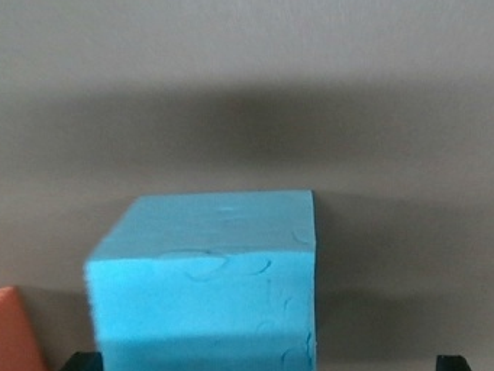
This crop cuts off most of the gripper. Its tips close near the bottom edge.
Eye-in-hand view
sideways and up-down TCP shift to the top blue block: left by 20 millimetres; up by 41 millimetres
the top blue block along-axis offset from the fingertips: 10 millimetres
